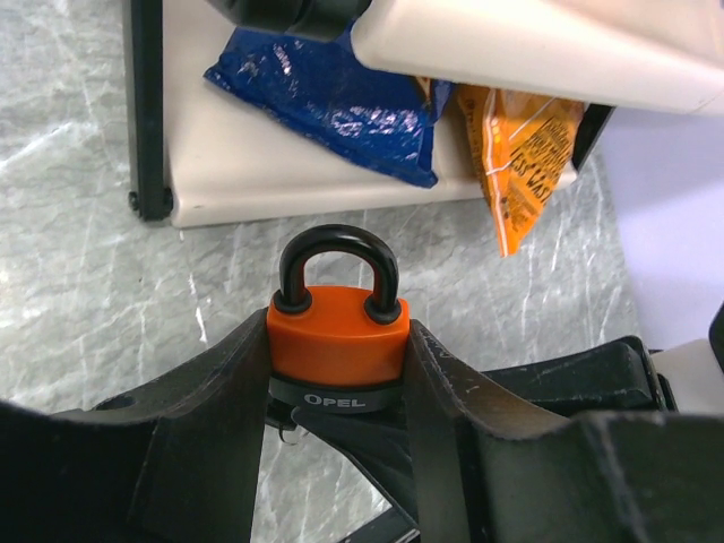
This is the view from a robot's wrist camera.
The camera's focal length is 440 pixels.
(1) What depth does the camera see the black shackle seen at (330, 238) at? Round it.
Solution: 12 cm
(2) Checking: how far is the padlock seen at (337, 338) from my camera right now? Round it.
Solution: 13 cm
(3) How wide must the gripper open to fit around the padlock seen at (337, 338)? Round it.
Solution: 4 cm
